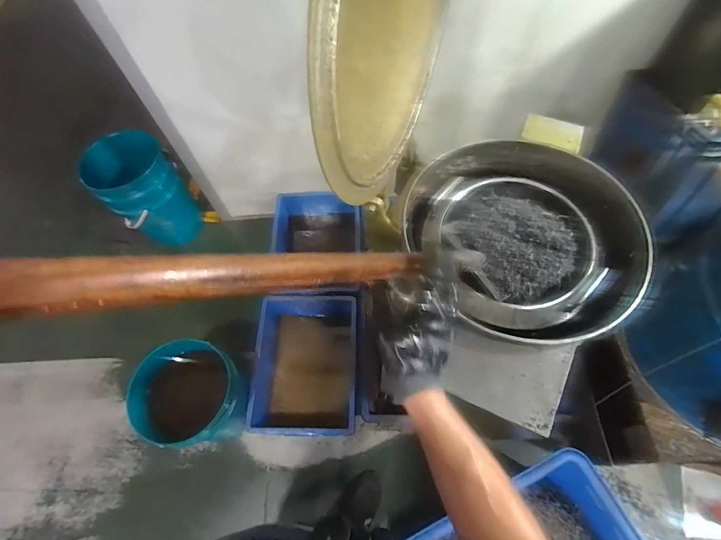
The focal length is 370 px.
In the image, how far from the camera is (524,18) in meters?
1.023

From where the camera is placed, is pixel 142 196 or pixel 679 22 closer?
pixel 679 22

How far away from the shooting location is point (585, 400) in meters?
1.121

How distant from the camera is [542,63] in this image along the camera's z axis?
3.641ft

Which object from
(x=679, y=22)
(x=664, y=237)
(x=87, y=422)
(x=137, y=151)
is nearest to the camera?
(x=679, y=22)

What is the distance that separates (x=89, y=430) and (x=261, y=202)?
3.480ft

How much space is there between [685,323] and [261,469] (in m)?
1.305

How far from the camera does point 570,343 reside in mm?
636

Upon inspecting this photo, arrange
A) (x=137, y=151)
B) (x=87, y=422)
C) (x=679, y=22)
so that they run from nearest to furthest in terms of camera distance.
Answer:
1. (x=679, y=22)
2. (x=87, y=422)
3. (x=137, y=151)

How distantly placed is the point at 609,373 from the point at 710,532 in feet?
1.993

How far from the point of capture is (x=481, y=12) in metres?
1.011

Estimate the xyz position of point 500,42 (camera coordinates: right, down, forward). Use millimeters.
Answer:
(409, -667, 1075)

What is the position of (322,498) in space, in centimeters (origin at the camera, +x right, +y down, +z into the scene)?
(-12.7, 77.0, 123.8)

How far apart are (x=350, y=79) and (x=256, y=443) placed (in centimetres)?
122.6

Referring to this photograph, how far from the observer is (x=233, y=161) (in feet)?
4.741

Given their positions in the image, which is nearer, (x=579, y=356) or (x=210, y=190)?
(x=579, y=356)

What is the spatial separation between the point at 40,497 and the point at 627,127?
2238 millimetres

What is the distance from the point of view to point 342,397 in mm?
1493

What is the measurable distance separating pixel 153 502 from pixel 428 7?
1.599 metres

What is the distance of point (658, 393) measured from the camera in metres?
0.983

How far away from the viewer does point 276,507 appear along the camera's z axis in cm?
124.5

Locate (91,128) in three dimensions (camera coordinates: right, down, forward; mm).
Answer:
(-1562, -821, 2138)

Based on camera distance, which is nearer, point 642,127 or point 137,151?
point 642,127
